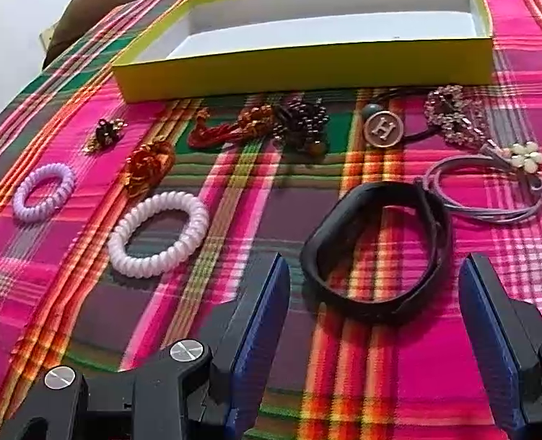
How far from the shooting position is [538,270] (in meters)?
0.151

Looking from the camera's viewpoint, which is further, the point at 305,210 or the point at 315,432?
the point at 305,210

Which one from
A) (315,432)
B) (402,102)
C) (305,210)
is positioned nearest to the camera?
(315,432)

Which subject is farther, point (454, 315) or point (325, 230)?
point (325, 230)

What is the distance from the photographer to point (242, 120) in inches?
10.23

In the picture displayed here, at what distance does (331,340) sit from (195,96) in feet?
0.714

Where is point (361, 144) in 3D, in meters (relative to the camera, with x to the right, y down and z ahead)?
(0.049, -0.041, 0.234)

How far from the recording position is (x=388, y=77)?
10.21 inches

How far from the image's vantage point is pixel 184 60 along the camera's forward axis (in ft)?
0.952

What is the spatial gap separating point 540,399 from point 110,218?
0.747 ft

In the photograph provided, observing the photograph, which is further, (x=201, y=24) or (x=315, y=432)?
(x=201, y=24)

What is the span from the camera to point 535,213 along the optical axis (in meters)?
0.170

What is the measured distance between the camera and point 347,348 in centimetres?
15.5

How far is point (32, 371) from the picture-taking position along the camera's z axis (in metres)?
0.180

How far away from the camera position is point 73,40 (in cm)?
92.8

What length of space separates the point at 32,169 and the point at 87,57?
20.7cm

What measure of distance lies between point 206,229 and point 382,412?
4.62 inches

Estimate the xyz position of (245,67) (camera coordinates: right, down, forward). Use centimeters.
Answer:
(-1.9, -9.9, 28.2)

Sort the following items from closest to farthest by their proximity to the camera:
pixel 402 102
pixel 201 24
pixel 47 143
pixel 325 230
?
pixel 325 230 → pixel 402 102 → pixel 47 143 → pixel 201 24

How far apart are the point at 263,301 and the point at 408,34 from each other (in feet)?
0.923

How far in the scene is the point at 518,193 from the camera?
7.11 inches

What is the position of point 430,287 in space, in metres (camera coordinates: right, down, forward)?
(0.057, 0.026, 0.154)

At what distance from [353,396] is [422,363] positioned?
2.6 cm
